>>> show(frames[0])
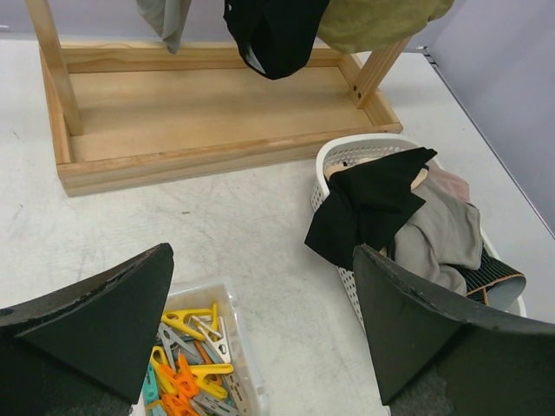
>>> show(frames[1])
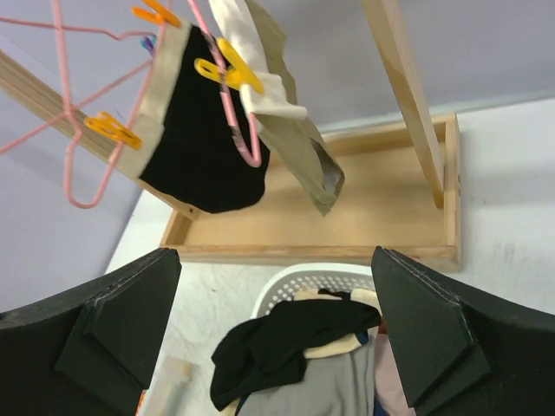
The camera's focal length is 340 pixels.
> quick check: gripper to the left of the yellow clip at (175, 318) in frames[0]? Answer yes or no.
no
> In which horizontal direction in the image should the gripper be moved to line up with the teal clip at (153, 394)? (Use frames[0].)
left
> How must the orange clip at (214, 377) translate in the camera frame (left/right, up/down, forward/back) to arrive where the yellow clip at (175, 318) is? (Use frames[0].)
4.7 cm to the left, 6.5 cm up, 0.7 cm forward
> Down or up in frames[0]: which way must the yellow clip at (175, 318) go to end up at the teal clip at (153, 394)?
down
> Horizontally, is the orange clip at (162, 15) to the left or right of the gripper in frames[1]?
left
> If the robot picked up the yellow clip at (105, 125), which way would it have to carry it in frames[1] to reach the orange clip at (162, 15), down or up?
up
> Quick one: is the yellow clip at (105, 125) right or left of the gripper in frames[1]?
left
